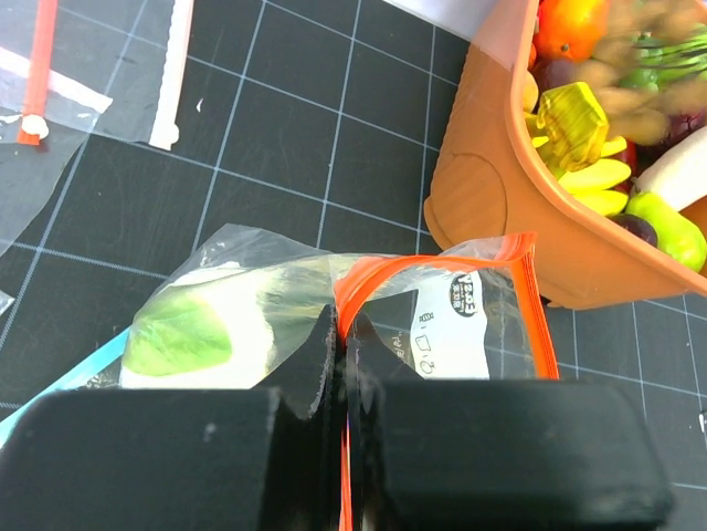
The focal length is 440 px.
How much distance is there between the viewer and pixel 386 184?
1.490ft

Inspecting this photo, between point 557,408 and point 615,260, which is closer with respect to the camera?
point 557,408

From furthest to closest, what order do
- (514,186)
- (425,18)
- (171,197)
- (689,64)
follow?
(425,18) > (689,64) > (171,197) > (514,186)

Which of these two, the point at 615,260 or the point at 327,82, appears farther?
the point at 327,82

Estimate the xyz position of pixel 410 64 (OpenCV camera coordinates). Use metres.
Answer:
(0.067, -0.245, 0.520)

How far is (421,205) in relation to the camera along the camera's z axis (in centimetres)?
46.4

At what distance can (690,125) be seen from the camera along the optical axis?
0.427 metres

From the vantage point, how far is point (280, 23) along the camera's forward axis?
1.518 ft

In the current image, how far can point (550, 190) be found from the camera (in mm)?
299

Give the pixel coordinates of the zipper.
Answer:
[381,271]

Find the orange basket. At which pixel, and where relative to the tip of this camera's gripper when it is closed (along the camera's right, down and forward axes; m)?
(486, 210), offset (0.115, -0.066, 0.216)

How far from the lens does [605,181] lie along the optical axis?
15.71 inches

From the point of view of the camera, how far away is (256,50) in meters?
0.441

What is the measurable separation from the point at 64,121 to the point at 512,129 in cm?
34.8

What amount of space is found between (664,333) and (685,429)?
0.385 feet

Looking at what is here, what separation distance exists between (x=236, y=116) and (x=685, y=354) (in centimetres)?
62.2

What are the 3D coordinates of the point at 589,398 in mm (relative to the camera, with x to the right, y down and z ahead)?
(18, 10, 34)

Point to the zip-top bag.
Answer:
(464, 332)

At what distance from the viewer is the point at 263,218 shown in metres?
0.390

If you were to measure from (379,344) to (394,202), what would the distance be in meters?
0.355
